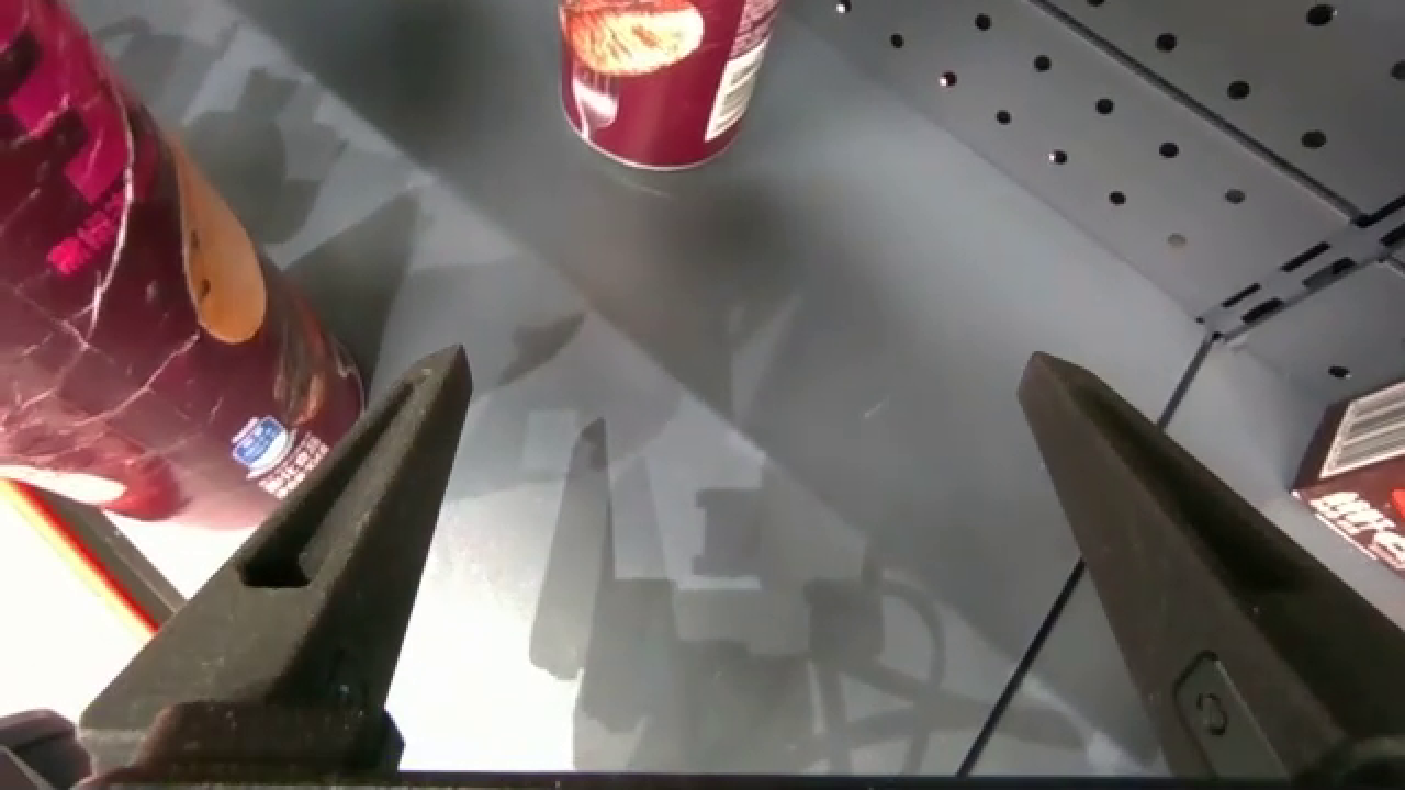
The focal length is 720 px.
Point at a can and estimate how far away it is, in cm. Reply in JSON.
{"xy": [661, 55], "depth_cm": 22.0}
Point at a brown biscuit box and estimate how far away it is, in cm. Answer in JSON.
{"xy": [1349, 486], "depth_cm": 23.6}
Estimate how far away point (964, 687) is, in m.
0.21
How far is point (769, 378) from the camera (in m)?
0.24
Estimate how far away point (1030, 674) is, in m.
0.21
